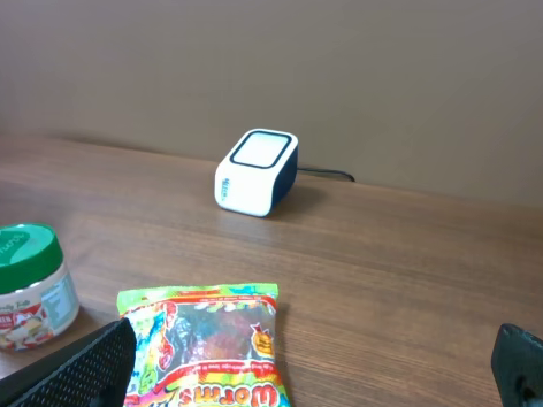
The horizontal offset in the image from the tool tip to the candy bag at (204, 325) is 9 cm to the left.
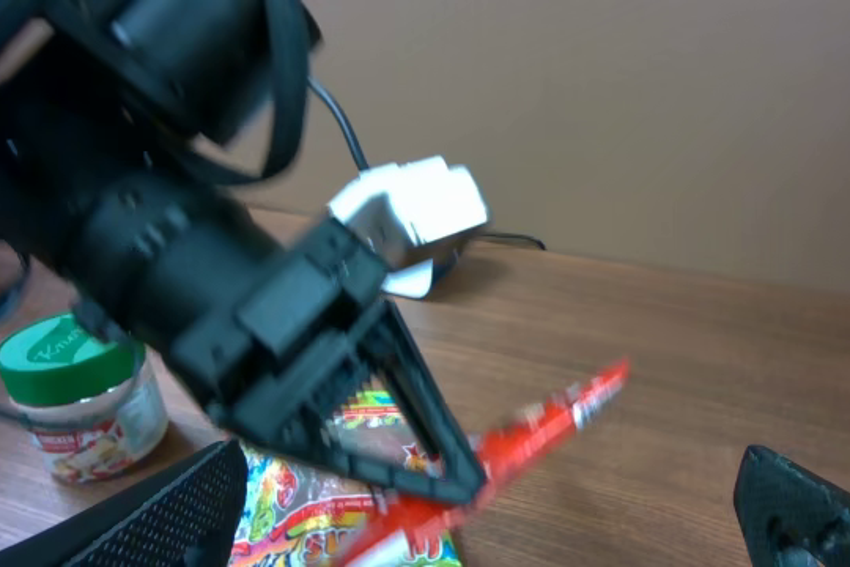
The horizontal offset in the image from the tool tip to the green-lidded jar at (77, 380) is 22 cm to the left.
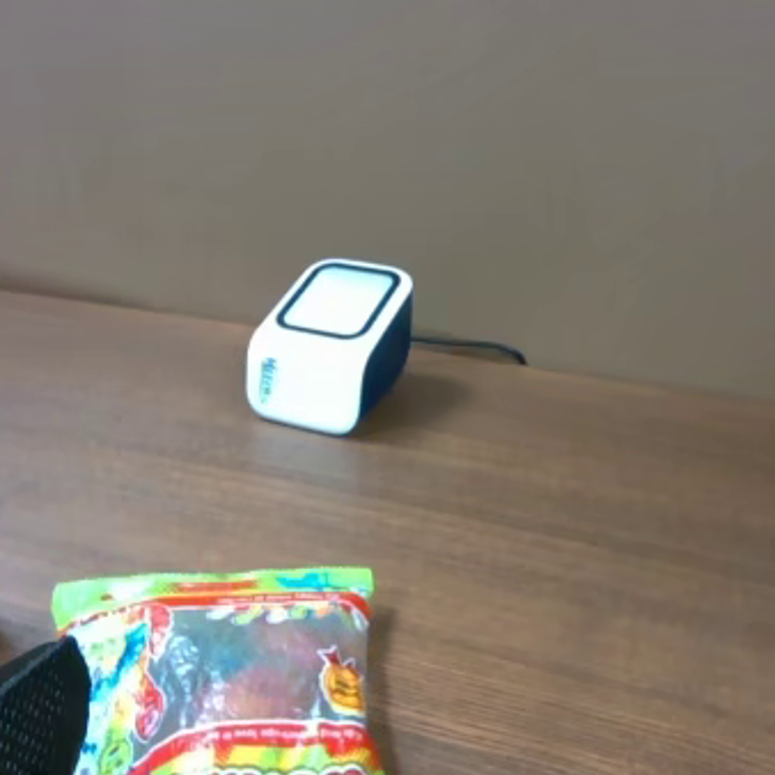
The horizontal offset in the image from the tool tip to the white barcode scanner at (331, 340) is 8 cm to the left.
